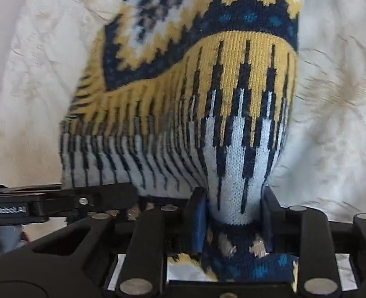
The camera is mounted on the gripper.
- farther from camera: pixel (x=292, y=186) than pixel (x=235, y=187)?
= yep
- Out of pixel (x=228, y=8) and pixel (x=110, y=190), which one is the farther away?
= pixel (x=110, y=190)
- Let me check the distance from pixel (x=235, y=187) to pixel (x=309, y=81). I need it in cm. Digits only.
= 7.4
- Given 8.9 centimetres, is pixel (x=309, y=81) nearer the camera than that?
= nope
